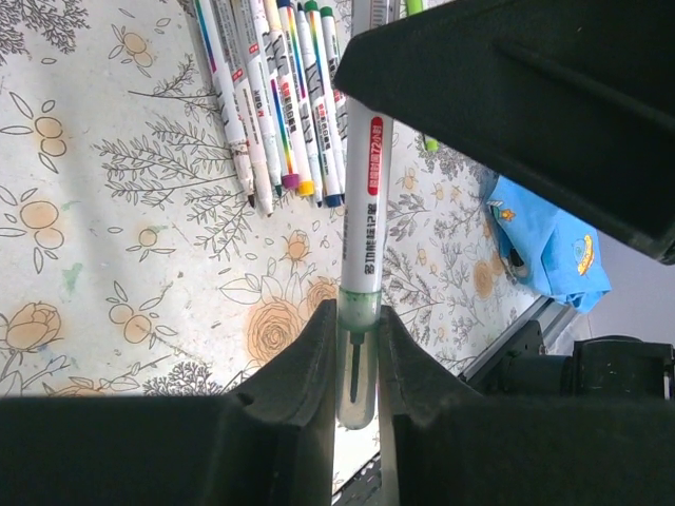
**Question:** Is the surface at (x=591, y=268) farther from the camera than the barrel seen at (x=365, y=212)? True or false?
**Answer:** true

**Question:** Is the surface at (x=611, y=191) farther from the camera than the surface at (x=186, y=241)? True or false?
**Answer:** false

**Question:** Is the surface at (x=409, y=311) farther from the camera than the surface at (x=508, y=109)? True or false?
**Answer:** true

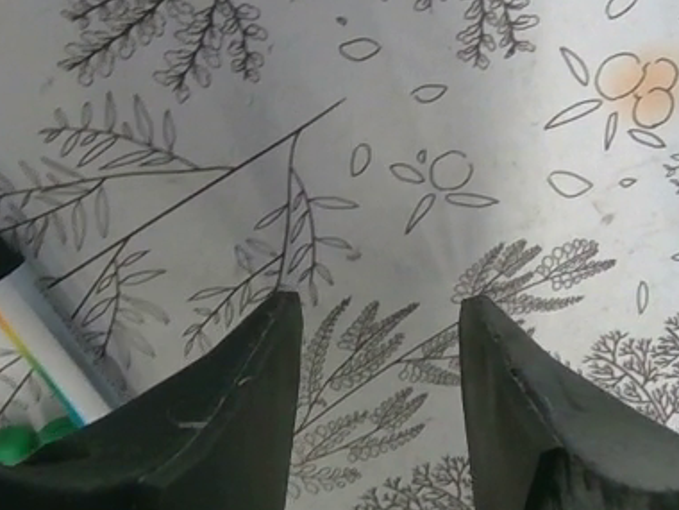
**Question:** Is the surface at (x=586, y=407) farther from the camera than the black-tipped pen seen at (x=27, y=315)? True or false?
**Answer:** false

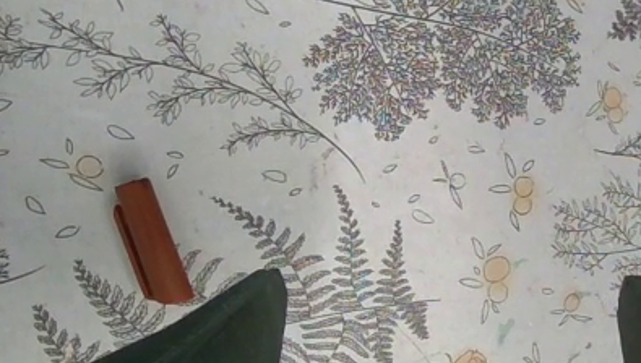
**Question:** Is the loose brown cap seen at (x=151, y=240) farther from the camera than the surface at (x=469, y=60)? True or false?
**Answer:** false

